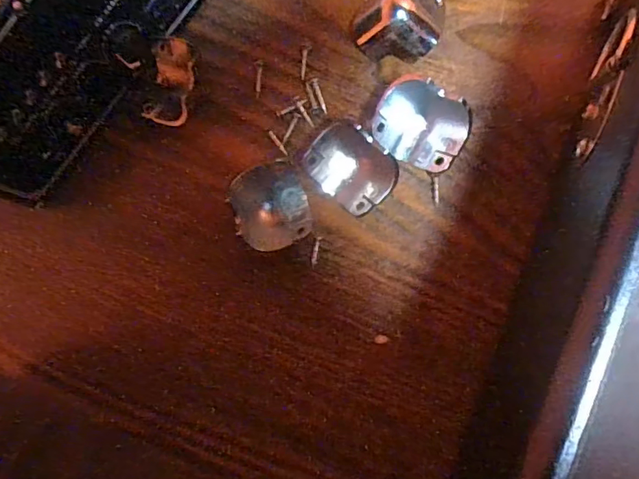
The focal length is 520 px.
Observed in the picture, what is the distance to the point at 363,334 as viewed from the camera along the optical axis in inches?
8.64

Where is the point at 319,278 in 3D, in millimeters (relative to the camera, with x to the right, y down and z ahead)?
(0, 16, 222)

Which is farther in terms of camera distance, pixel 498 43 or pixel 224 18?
pixel 224 18

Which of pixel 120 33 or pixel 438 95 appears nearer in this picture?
pixel 438 95

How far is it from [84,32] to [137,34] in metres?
0.021

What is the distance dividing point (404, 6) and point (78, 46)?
0.130 meters

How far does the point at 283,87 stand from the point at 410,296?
10.5 centimetres

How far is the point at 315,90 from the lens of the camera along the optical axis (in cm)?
22.4

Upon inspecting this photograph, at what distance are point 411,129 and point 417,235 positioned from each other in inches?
1.70

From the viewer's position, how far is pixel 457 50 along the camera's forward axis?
8.44 inches

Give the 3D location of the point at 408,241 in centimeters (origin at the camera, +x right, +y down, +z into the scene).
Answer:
(3.7, 0.1, 21.7)

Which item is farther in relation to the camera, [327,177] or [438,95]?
[327,177]

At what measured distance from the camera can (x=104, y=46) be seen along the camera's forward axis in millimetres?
214

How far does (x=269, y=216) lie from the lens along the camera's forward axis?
0.719 ft

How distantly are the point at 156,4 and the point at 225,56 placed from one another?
3.4 centimetres

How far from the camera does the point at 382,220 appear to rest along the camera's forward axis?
0.717 feet

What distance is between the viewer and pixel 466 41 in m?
0.214

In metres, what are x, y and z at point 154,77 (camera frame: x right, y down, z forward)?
(-0.072, -0.071, 0.228)

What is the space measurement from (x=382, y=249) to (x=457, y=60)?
0.275 ft

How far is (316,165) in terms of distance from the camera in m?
0.213

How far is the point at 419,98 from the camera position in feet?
0.660
